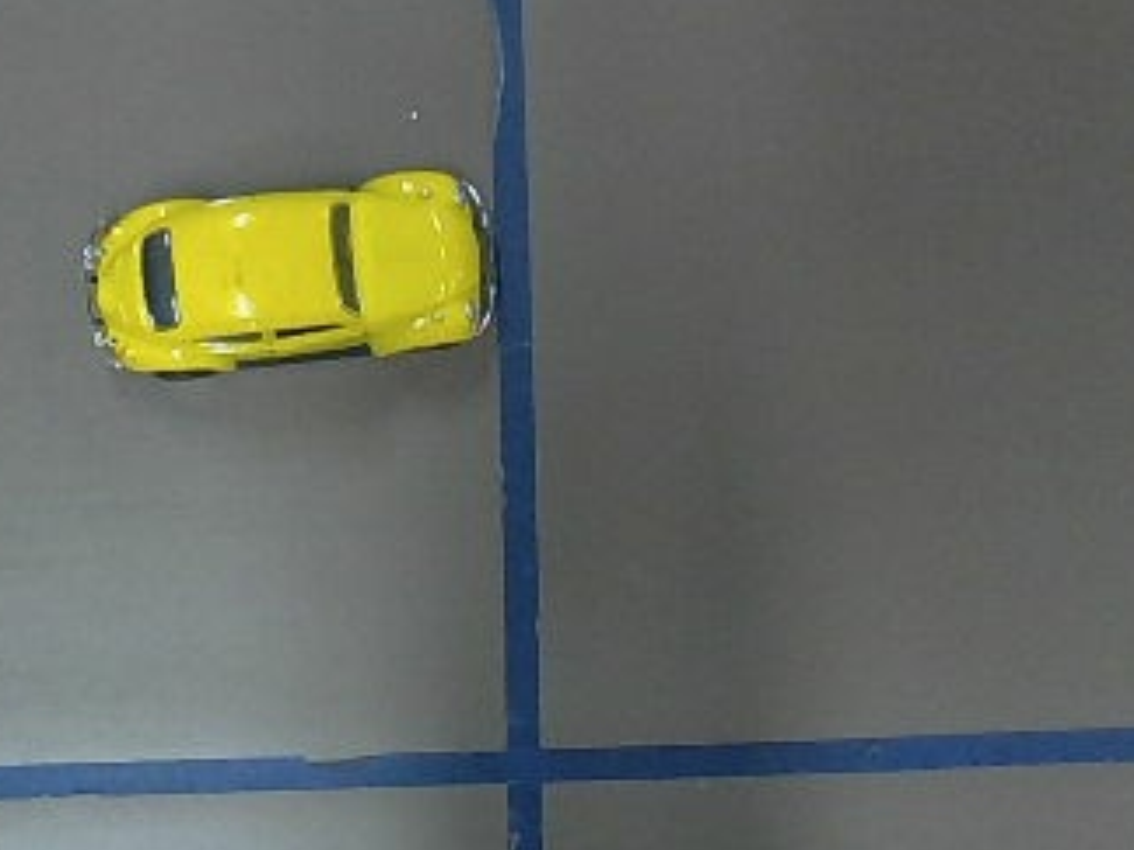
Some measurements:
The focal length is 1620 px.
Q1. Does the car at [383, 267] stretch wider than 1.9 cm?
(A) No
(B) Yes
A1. B

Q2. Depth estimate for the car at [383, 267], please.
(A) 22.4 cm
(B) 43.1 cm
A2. B

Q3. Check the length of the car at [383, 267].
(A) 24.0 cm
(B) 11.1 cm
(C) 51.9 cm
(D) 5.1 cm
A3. B

